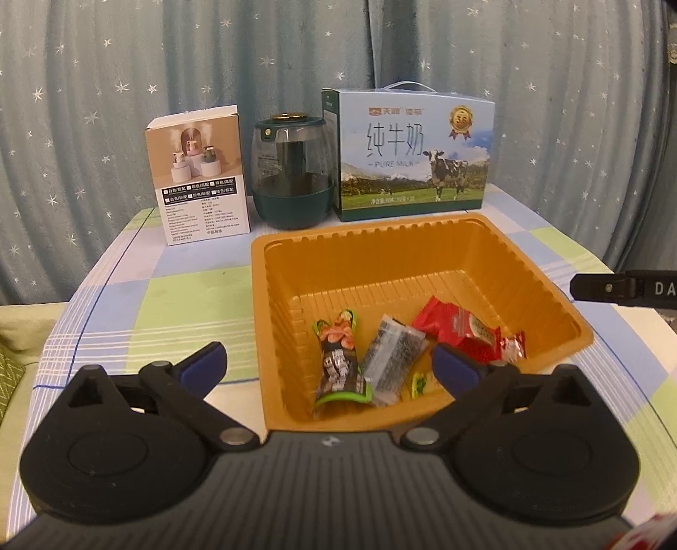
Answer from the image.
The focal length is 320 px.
- farther from camera: the point at <212, 215> or the point at <522, 450>?
= point at <212, 215>
- farther from camera: the point at <214, 64> or the point at <477, 278>?
= point at <214, 64>
- farther from camera: the point at <180, 465> or the point at <339, 243>?
= point at <339, 243>
- Depth estimate for the point at <603, 242>, please. In centimetres, please. Round it.
= 89
- Find the distance between the point at <339, 243> and the point at <522, 450>. In centimetres, please. Round it.
= 28
